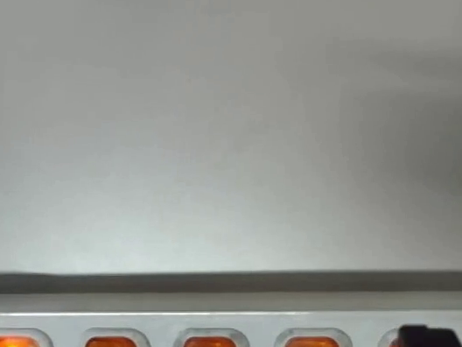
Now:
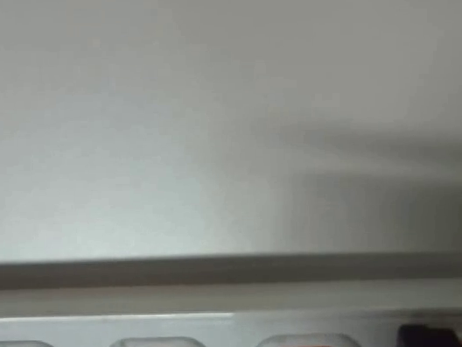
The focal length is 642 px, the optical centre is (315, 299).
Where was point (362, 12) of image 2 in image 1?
[458, 103]
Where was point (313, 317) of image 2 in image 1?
[424, 316]
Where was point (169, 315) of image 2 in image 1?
[324, 313]
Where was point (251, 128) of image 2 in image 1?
[375, 181]
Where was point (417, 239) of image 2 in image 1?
out of view
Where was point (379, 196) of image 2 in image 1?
out of view
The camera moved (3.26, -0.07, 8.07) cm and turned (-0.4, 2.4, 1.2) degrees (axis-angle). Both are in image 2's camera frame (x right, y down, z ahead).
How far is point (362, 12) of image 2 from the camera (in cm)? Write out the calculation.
In image 1: (458, 103)
Lens distortion: small
Without the rotation = (458, 103) rotated by (0.4, -2.4, -1.2) degrees = (426, 97)
Parallax in y = 97 - 12 = 85 px
Pixels from centre = 97 - 299 = -202 px
Depth = (focal length × move down - pixels from centre × move ahead) / parallax = (642 × (-0.07) - (-202) × 8.07) / 85 = (-44.94 - (-1630.14)) / 85 = 1585.2 / 85 = 18.6 cm
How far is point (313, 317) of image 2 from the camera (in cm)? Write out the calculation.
In image 1: (424, 316)
Lens distortion: small
Without the rotation = (424, 316) rotated by (0.4, -2.4, -1.2) degrees = (397, 309)
Parallax in x = 397 - 313 = 84 px
Pixels from centre = 397 - 315 = 82 px
Depth = (focal length × move right - pixels from centre × move ahead) / parallax = (642 × 3.26 - 82 × 8.07) / 84 = (2092.92 - 661.74) / 84 = 1431.18 / 84 = 17.0 cm
